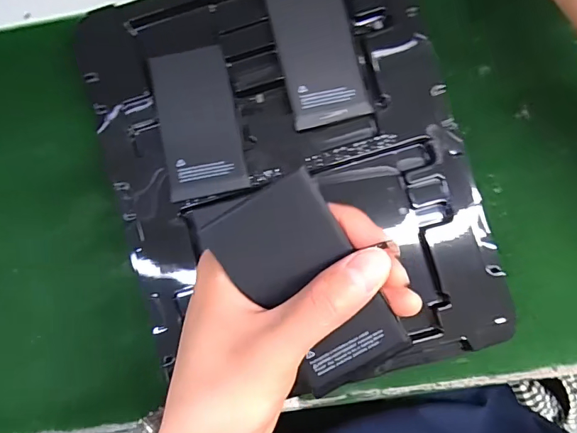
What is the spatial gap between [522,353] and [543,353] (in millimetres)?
14

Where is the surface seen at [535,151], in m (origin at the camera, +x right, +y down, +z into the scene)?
(0.164, -0.043, 0.305)

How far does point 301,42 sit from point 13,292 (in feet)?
0.87

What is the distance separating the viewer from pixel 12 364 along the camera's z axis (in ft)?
0.97

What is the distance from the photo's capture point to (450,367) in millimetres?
300

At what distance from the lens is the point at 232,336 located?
17.1 centimetres

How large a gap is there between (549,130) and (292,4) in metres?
0.19

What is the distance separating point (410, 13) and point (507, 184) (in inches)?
5.12

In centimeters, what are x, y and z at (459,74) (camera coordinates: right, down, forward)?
(11.6, -9.7, 30.8)

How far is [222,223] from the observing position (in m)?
0.17

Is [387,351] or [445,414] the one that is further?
[445,414]

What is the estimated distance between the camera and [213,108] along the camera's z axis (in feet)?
0.91

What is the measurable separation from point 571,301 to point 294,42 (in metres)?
0.25

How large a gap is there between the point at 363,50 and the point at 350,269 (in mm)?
171

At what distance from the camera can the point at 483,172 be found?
30.8cm

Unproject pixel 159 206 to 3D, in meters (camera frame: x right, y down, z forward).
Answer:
(-0.082, -0.007, 0.271)

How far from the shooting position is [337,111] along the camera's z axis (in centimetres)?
27.9

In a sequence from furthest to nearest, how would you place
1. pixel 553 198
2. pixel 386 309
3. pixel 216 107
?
pixel 553 198
pixel 216 107
pixel 386 309

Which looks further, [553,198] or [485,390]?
[485,390]

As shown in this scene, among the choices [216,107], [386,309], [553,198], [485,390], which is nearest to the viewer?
[386,309]

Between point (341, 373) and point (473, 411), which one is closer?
point (341, 373)

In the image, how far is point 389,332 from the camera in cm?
19.6

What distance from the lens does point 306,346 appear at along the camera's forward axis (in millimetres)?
166
